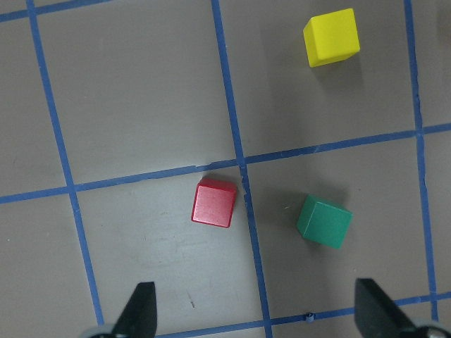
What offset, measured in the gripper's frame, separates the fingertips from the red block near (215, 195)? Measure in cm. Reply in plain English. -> You'd move 2.7 cm left, 0.2 cm up and 23.8 cm forward.
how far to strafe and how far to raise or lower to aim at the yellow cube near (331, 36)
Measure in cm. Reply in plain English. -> Roughly 10.8 cm right and 18.8 cm up.
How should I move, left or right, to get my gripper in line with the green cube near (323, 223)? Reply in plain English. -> Should be right.
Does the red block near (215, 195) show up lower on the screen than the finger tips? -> No.
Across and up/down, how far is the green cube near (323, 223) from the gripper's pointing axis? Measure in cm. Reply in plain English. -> The alignment correction needed for the green cube near (323, 223) in gripper coordinates is 10.6 cm right and 3.4 cm down.
